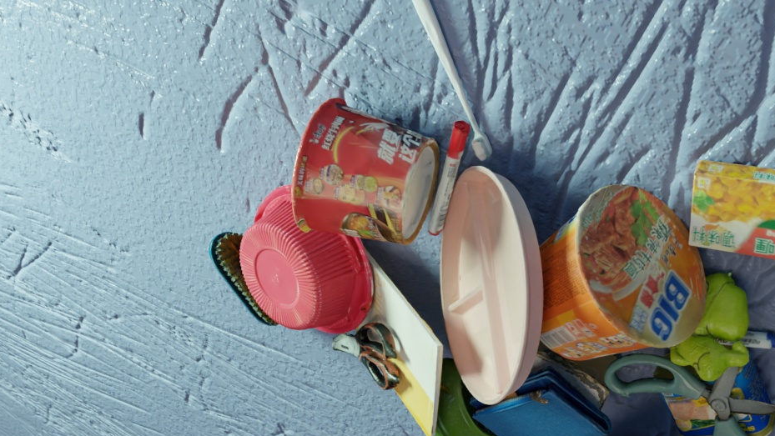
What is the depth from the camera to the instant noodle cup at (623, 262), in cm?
70.4
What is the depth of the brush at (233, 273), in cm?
100.8
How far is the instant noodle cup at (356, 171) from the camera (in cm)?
75.7
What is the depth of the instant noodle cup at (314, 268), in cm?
90.6
